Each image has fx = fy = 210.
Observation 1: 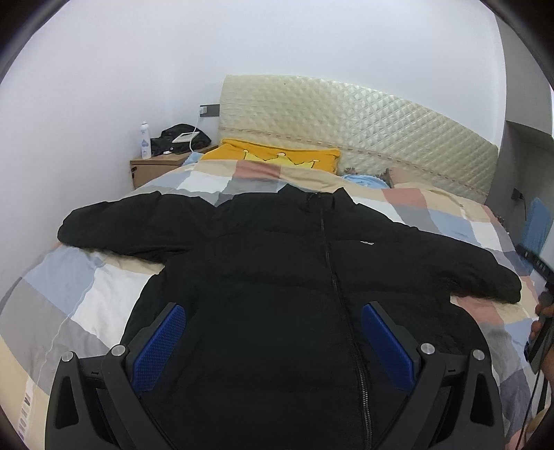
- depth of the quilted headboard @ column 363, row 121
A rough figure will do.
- Around 35 inches.
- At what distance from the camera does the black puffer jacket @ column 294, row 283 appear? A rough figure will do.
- Around 12 inches.
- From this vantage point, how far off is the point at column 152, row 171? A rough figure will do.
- Around 39 inches.
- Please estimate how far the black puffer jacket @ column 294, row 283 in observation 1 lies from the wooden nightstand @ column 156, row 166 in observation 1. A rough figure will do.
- Around 42 inches.
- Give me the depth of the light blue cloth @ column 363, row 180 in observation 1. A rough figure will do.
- Around 35 inches.
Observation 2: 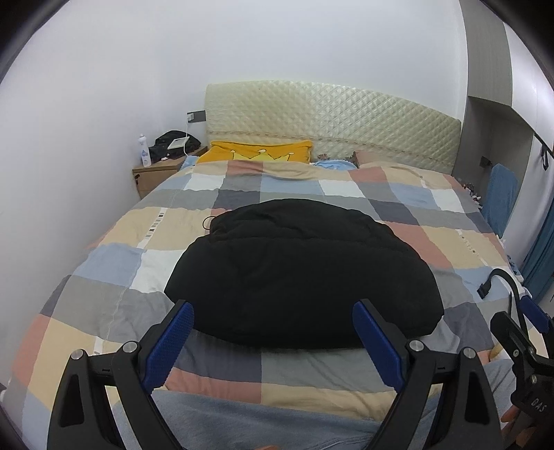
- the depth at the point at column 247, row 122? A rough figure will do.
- Around 47 inches.
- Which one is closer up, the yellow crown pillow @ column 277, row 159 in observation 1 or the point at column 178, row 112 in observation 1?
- The yellow crown pillow @ column 277, row 159 in observation 1.
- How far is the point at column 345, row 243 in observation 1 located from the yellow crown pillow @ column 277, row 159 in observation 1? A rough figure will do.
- Around 22 inches.
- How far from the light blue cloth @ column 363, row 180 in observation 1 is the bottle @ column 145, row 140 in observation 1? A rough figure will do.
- Around 46 inches.
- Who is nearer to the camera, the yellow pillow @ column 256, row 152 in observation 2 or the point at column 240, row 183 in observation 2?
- The point at column 240, row 183 in observation 2.
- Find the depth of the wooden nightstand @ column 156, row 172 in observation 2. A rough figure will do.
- Around 46 inches.
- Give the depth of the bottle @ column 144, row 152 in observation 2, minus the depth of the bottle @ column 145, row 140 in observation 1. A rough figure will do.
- 6 inches.
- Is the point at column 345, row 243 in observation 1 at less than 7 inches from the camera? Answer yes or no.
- No.
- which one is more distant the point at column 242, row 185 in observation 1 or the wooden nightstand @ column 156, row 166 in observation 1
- The wooden nightstand @ column 156, row 166 in observation 1.
